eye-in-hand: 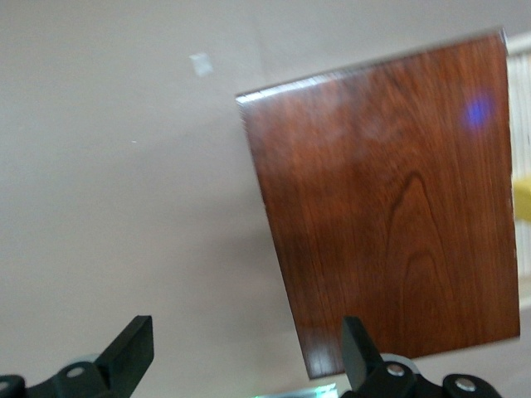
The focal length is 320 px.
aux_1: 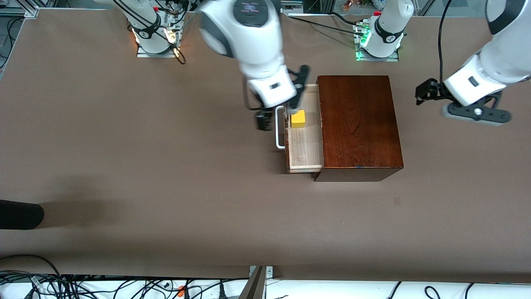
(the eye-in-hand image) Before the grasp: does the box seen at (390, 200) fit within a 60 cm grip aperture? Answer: yes
